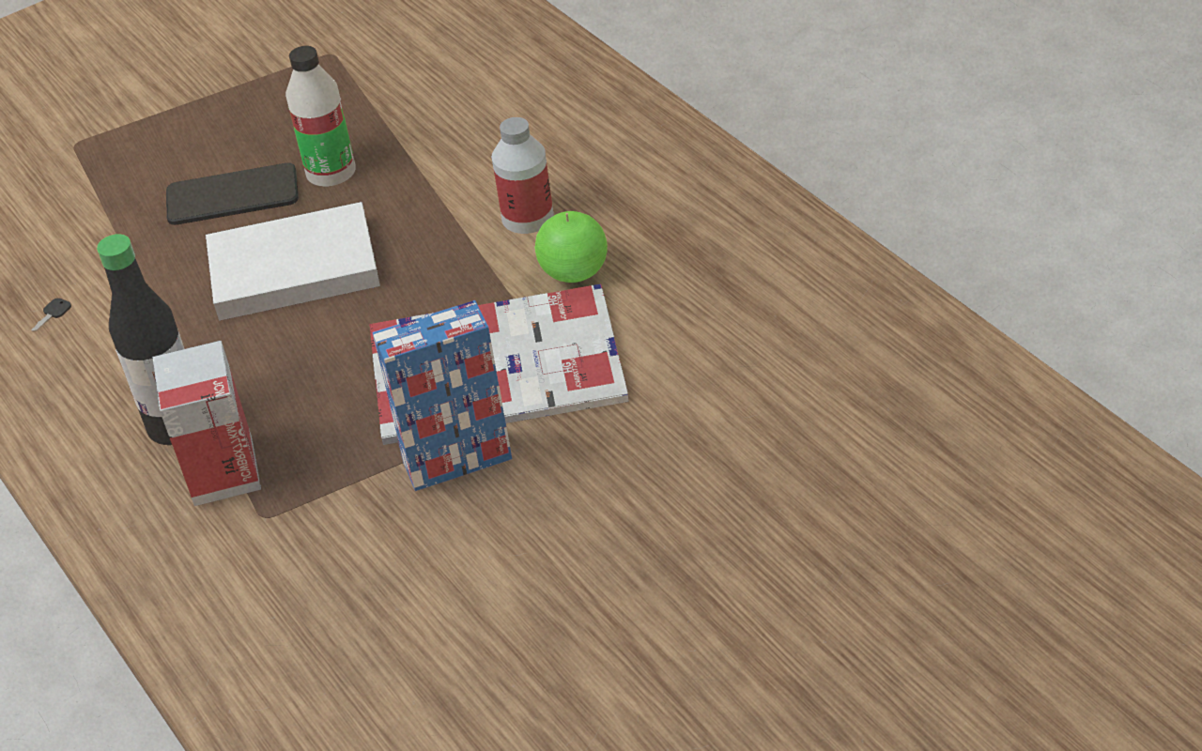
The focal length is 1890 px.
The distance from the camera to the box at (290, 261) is 1.98 metres.
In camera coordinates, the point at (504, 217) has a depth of 2.02 metres.
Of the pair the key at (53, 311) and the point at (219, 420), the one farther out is the key at (53, 311).
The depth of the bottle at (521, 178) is 1.97 metres.
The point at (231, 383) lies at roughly 1.74 metres from the camera.
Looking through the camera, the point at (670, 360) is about 1.86 metres away.
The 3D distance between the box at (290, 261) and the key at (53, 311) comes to 0.26 metres.
